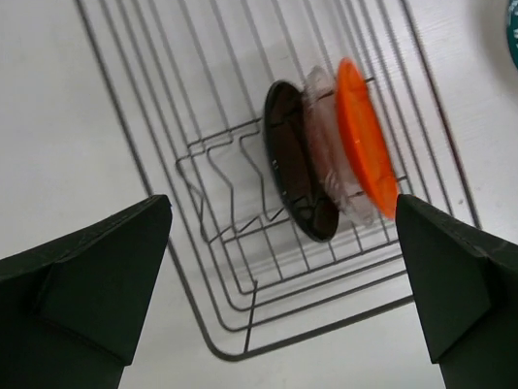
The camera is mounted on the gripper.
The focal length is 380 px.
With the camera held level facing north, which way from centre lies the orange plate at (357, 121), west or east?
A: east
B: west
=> A
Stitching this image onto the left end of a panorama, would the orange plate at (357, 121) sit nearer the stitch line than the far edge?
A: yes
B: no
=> A
